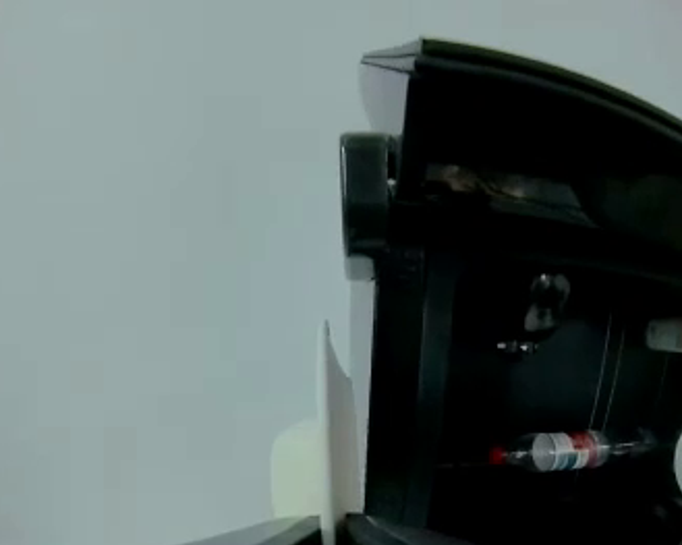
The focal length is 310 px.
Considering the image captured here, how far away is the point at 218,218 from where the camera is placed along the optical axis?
468 millimetres

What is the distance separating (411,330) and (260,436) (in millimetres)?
454

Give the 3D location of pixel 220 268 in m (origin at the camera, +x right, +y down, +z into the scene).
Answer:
(-0.182, -0.011, 0.468)

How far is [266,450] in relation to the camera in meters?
0.47

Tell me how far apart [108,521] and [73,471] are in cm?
14.4

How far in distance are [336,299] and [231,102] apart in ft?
1.13

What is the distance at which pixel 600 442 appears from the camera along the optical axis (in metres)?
0.38

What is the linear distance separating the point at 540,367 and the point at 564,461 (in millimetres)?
155

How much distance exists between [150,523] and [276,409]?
1.394ft

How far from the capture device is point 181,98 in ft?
1.53

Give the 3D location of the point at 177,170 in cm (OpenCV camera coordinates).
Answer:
(-24.9, -16.8, 46.8)

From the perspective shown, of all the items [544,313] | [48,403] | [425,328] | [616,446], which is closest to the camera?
[425,328]

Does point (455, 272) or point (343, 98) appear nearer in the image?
point (455, 272)

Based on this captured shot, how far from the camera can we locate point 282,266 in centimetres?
46.9

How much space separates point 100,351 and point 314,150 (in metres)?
0.49

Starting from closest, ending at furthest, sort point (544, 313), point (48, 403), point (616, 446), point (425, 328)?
1. point (425, 328)
2. point (544, 313)
3. point (616, 446)
4. point (48, 403)

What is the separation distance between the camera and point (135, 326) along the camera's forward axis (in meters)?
0.47

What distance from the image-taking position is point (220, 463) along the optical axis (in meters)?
0.47

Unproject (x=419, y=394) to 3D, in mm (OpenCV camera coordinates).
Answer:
(34, 51, 124)

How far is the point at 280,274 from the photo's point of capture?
46.9 centimetres

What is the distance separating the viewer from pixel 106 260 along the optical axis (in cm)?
46.6

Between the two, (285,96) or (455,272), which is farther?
(285,96)

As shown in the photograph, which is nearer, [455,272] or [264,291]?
[455,272]
